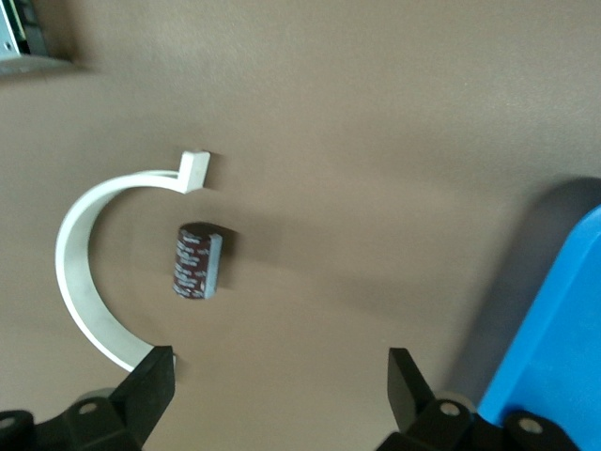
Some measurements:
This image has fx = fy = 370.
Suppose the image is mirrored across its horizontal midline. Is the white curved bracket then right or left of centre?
left
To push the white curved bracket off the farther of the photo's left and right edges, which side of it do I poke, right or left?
left
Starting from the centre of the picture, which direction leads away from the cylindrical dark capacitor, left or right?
right
